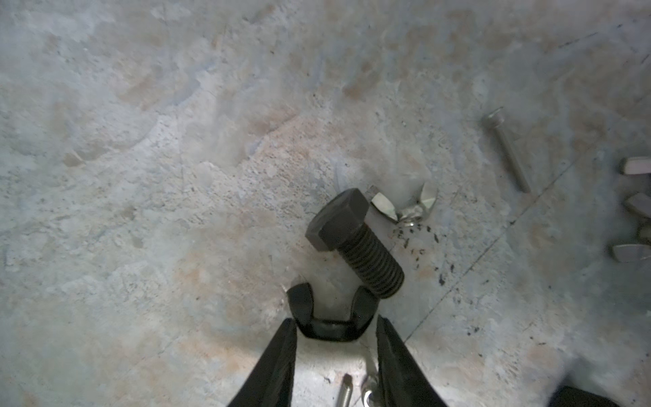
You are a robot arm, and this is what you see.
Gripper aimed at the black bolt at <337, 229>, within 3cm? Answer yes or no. No.
